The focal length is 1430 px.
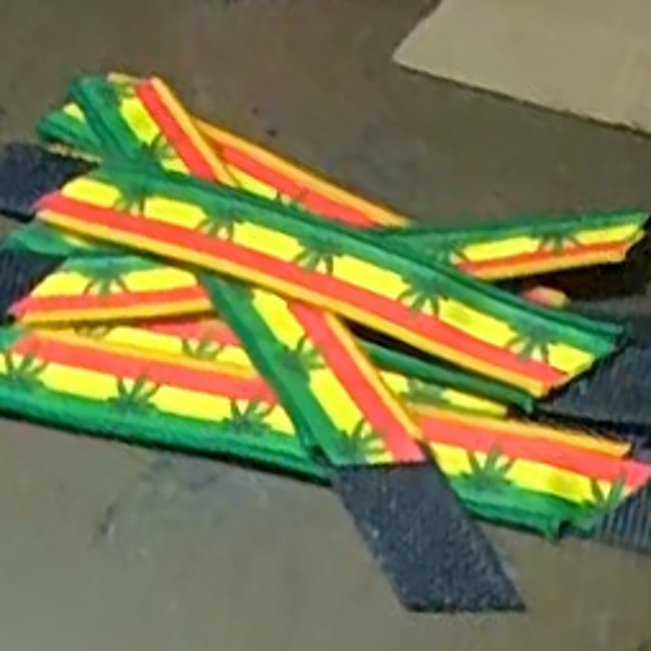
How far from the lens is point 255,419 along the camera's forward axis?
38.9cm

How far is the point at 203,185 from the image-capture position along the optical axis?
16.83 inches

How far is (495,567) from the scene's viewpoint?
35.9 cm

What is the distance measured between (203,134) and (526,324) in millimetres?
130

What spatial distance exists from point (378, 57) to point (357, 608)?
222 millimetres

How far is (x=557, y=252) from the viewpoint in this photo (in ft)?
1.337

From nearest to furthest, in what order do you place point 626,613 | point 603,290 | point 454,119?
1. point 626,613
2. point 603,290
3. point 454,119

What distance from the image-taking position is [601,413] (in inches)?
14.70

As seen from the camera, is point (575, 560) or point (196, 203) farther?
point (196, 203)

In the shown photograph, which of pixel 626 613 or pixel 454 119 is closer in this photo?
pixel 626 613

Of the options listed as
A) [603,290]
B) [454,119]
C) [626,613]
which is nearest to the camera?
[626,613]

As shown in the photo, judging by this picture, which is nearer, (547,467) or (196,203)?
(547,467)

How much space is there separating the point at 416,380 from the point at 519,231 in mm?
57

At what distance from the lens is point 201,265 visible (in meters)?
0.416

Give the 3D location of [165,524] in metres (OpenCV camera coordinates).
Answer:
(-0.040, 0.050, 0.378)

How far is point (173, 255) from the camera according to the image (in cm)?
42.1

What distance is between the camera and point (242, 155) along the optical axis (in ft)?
1.485

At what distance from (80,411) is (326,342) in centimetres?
6.9

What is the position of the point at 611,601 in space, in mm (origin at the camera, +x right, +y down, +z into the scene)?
(69, 67, 349)

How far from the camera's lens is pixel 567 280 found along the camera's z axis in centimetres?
40.5

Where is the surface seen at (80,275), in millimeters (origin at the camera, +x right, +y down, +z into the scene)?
(-71, -15, 428)

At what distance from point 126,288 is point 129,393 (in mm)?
36

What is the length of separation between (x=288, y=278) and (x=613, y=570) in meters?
0.120
